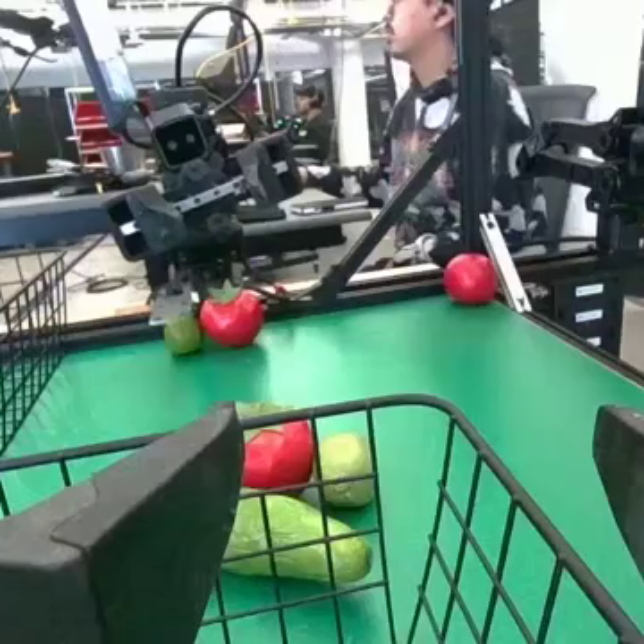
If the image is given a quarter turn counterclockwise, would the cucumber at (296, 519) end up below or above the lime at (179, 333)? Answer: above
Imagine walking toward the camera from a point far beyond both objects along its line of sight. Which would you reach first, the red tomato at (469, 271) or the cucumber? Answer: the red tomato
If the cucumber and the red tomato at (469, 271) traded places, would the red tomato at (469, 271) end up to the right or left of the cucumber? Answer: left
Does the red tomato at (469, 271) lie within pixel columns 0 to width / 2? Answer: no
Cutting the print down the middle and keeping only the right piece, would you still have most of the lime? Answer: no
In a depth visualization where nearer surfaces are drawn brighter, which would appear darker, the cucumber or the red tomato at (469, 271)? Answer: the red tomato
